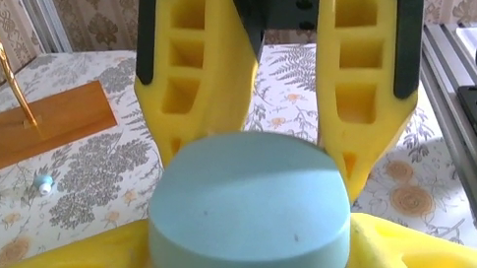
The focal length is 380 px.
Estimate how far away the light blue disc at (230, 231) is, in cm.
6.7
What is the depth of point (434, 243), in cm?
7.2
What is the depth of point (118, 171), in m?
0.458
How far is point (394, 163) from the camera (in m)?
0.414
